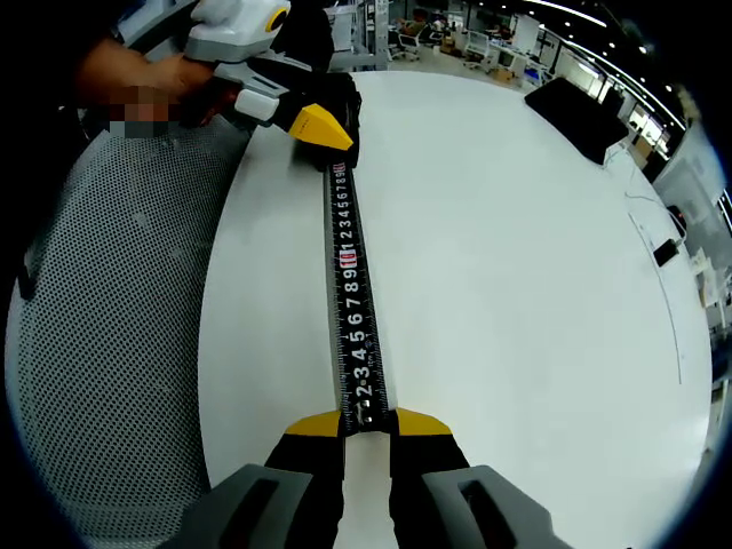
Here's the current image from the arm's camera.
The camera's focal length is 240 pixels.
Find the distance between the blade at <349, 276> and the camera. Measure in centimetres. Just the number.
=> 14
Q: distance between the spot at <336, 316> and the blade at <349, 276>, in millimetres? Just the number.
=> 26
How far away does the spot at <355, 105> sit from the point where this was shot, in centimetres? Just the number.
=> 18
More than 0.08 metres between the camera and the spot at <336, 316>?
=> Yes.
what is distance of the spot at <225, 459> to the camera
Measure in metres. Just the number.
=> 0.11
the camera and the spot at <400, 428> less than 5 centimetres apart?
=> No.
